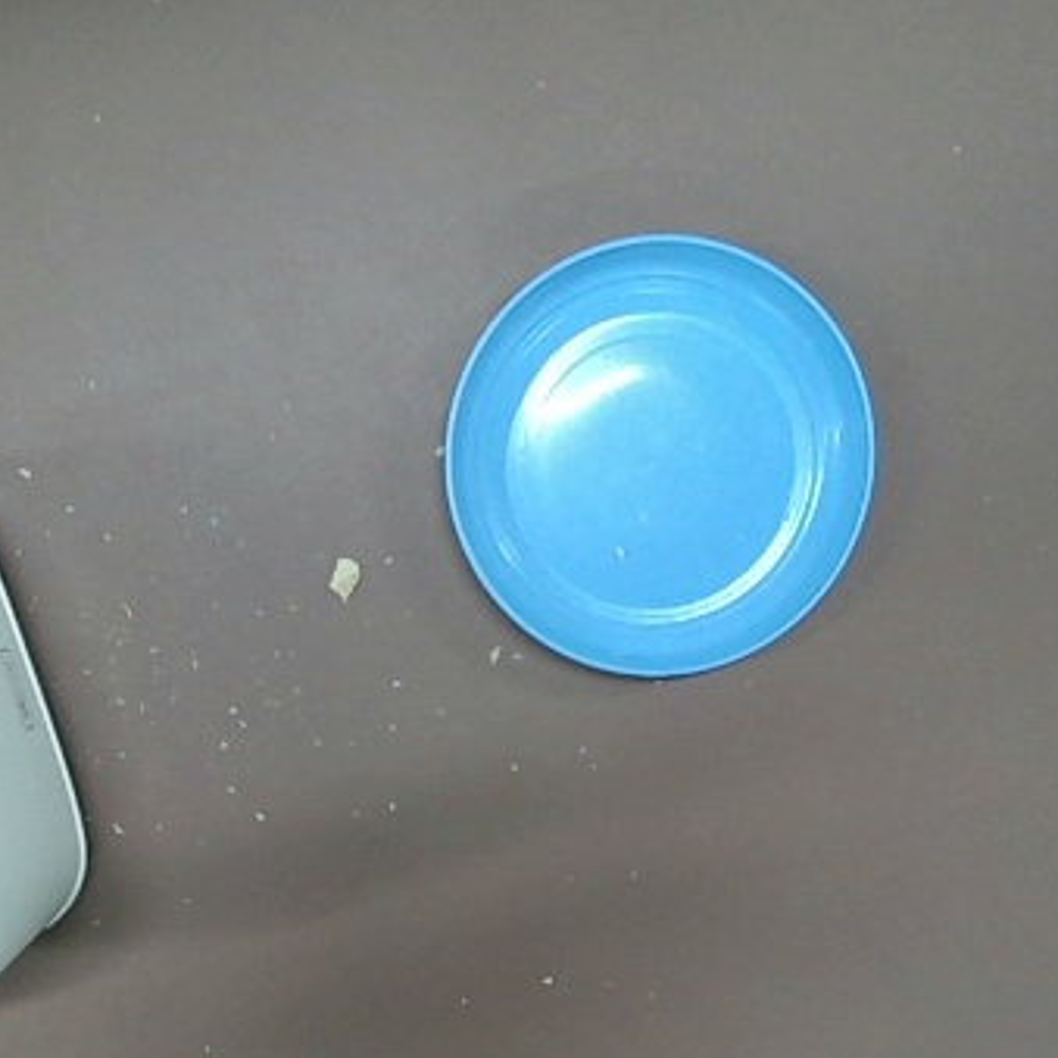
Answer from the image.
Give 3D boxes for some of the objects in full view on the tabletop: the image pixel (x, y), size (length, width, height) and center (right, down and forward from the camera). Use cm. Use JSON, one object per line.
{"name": "blue plate", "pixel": [660, 454], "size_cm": [19.5, 19.4, 1.8], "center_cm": [6.0, -3.0, 58.4]}

